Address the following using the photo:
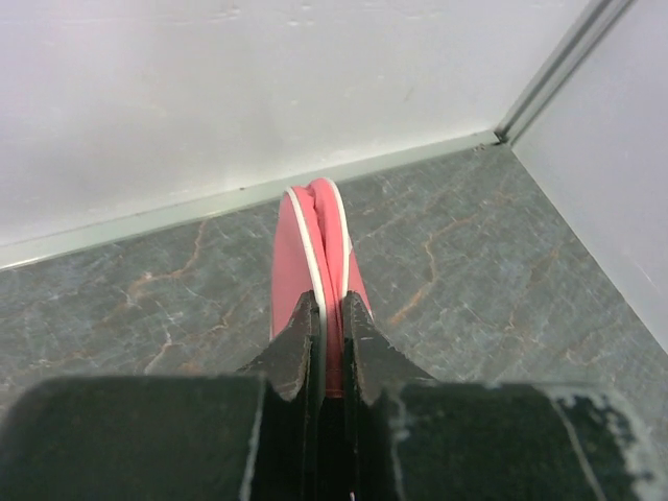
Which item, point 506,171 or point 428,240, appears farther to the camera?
point 506,171

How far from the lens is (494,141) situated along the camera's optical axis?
22.99 inches

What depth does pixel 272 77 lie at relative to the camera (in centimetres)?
33.9

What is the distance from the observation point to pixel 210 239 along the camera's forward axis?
1.299 feet

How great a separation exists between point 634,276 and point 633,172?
5.00 inches

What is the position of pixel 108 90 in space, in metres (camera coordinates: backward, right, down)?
(-0.283, -0.162, -0.113)

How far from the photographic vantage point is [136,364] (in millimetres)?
328

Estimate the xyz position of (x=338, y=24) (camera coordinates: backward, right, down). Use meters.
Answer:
(-0.321, -0.001, -0.180)

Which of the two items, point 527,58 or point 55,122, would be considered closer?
point 55,122

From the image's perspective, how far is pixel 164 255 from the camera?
1.239ft

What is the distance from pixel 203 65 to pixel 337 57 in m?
0.115

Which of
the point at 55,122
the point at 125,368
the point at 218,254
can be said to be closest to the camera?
the point at 55,122

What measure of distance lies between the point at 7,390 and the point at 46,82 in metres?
0.221

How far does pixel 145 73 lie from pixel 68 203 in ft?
0.484

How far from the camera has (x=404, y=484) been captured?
3.2 centimetres

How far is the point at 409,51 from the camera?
38.4cm

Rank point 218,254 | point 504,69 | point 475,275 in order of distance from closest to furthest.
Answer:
point 218,254 < point 475,275 < point 504,69

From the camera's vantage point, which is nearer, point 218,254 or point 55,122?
point 55,122

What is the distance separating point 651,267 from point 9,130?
2.118ft

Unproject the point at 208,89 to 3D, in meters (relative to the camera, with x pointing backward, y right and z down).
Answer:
(-0.320, -0.104, -0.128)

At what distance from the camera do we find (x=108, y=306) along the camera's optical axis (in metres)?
0.344

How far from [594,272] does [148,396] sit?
0.561m

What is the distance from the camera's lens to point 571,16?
45.1 cm
